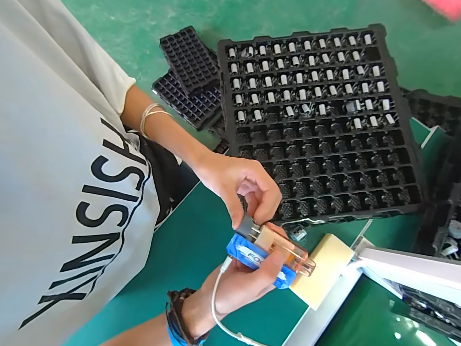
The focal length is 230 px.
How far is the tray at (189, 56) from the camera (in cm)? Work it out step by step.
Endpoints: (185, 27), (218, 86)
Physical span ≈ 37.4 cm
Span in the image = sqrt((218 - 185)^2 + (86 - 27)^2) = 68 px
Depth = focal length * physical span / span in the image = 230 * 37.4 / 68 = 126.5 cm
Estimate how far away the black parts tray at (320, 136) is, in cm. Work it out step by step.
Endpoints: (226, 135), (410, 116)
Physical span ≈ 36.7 cm
Span in the image = sqrt((410 - 226)^2 + (135 - 116)^2) = 185 px
Depth = focal length * physical span / span in the image = 230 * 36.7 / 185 = 45.6 cm
